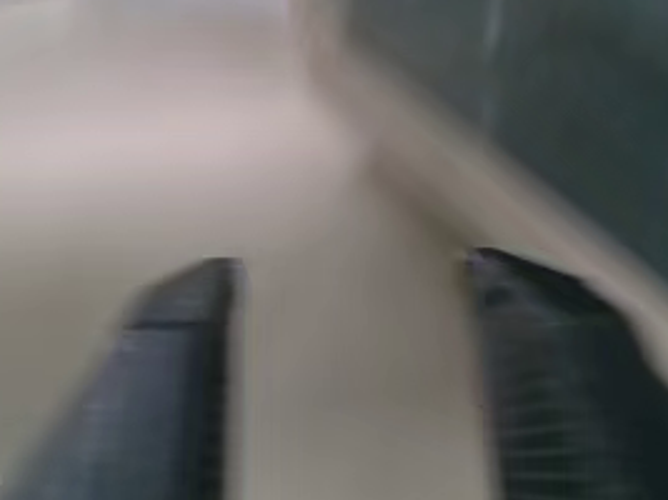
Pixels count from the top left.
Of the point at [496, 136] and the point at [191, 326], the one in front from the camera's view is the point at [191, 326].
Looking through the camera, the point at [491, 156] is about 27.5 cm away.
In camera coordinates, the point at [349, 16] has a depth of 33.0 cm.
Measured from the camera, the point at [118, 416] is 6.9 cm away.
